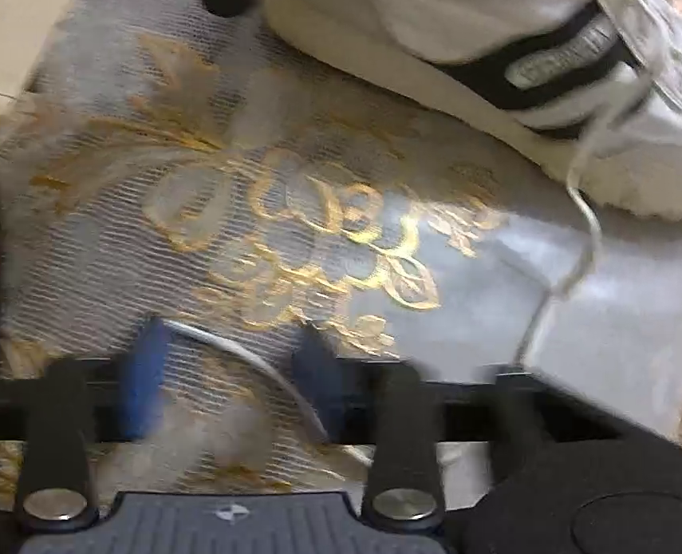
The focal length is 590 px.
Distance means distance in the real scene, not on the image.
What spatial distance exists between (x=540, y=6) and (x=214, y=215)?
0.390 ft

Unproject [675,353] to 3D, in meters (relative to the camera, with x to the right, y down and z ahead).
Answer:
(0.137, 0.035, 0.215)

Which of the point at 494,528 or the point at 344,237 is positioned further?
the point at 344,237

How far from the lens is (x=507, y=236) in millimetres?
212

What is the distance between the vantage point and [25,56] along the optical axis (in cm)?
95.6

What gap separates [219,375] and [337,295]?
44 mm

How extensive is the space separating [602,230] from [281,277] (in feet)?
0.435

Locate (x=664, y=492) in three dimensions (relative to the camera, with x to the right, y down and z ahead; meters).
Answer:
(0.040, 0.027, 0.061)

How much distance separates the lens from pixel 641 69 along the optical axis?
0.170 meters

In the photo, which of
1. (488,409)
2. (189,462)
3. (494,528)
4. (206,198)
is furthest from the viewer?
(206,198)

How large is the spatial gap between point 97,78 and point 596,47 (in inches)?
6.66

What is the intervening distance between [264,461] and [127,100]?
12.7 cm

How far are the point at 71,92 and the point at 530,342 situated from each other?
0.184m

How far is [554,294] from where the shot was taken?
21.1 cm

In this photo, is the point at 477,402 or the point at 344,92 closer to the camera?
the point at 477,402

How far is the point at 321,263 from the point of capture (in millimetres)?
187

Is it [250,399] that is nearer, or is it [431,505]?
[431,505]

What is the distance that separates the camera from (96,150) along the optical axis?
0.592ft

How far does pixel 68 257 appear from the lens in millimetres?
167

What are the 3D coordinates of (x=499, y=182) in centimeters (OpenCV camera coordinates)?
(6.0, -3.3, 21.6)

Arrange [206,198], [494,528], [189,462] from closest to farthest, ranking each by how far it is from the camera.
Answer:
1. [494,528]
2. [189,462]
3. [206,198]

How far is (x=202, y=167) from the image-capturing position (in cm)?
18.7

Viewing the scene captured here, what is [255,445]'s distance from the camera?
0.535ft
